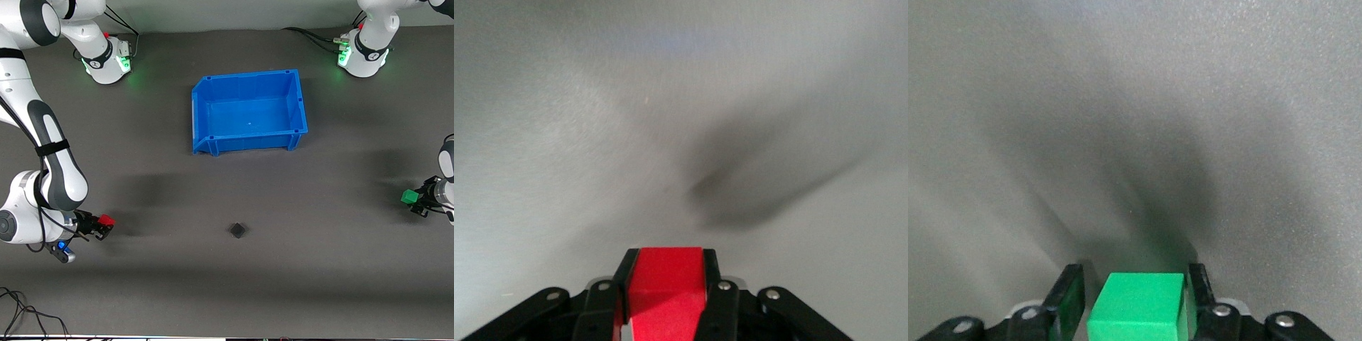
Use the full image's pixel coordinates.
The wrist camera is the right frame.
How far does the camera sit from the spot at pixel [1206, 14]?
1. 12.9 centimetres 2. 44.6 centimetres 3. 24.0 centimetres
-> 1. 12.9 centimetres
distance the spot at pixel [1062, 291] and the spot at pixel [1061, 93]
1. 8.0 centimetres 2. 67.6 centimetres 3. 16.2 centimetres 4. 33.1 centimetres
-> 1. 8.0 centimetres
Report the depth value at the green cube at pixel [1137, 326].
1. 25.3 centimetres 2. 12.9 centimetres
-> 2. 12.9 centimetres
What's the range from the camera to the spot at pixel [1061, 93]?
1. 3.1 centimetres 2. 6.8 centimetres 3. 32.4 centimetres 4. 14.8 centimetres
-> 4. 14.8 centimetres
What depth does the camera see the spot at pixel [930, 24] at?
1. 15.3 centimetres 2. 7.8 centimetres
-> 1. 15.3 centimetres
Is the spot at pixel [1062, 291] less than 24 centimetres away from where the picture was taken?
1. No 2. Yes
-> 2. Yes
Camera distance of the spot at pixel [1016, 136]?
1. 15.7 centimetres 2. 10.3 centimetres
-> 1. 15.7 centimetres
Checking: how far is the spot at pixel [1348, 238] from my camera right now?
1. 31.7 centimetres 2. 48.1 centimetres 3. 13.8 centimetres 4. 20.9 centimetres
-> 3. 13.8 centimetres
